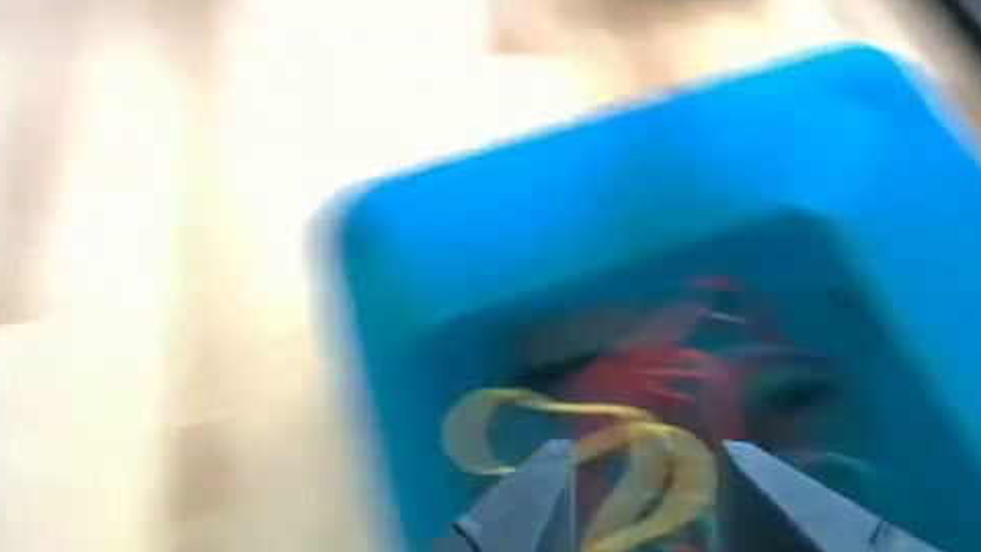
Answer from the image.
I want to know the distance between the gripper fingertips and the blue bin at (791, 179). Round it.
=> Around 18 centimetres.
